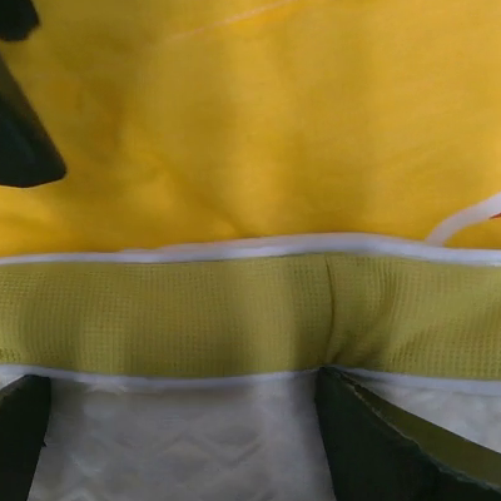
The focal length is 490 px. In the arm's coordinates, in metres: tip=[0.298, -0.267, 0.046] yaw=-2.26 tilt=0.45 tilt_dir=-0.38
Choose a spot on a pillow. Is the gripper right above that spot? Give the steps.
Pillow: at (179, 492)
Going straight down, the gripper lands at: (185, 376)
Offset right in the picture ≈ 0.002 m
Offset up in the picture ≈ -0.026 m
Picture right, in the arm's axes = (cos(yaw), sin(yaw)) = (cos(-2.26), sin(-2.26)) = (-0.636, -0.772)
Picture up, in the arm's axes = (-sin(yaw), cos(yaw)) = (0.772, -0.636)
Move = offset right * picture right + offset up * picture up = 0.002 * (-0.636, -0.772) + (-0.026) * (0.772, -0.636) = (-0.021, 0.015) m
Target = tip + move = (0.298, -0.267) + (-0.021, 0.015) = (0.277, -0.252) m
Distance to move = sqrt((-0.021)^2 + 0.015^2) = 0.026 m
Lined up (within 0.02 m)? 0.026 >= 0.02, so no
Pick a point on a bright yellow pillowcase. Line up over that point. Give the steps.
Bright yellow pillowcase: at (242, 117)
Going straight down, the gripper lands at: (185, 376)
Offset right in the picture ≈ 0.012 m
Offset up in the picture ≈ 0.073 m
Picture right, in the arm's axes = (cos(yaw), sin(yaw)) = (cos(-2.26), sin(-2.26)) = (-0.636, -0.772)
Picture up, in the arm's axes = (-sin(yaw), cos(yaw)) = (0.772, -0.636)
Move = offset right * picture right + offset up * picture up = 0.012 * (-0.636, -0.772) + 0.073 * (0.772, -0.636) = (0.049, -0.056) m
Target = tip + move = (0.298, -0.267) + (0.049, -0.056) = (0.347, -0.323) m
Distance to move = sqrt(0.049^2 + (-0.056)^2) = 0.074 m
Lined up to begin with (within 0.02 m)? 0.074 >= 0.02, so no
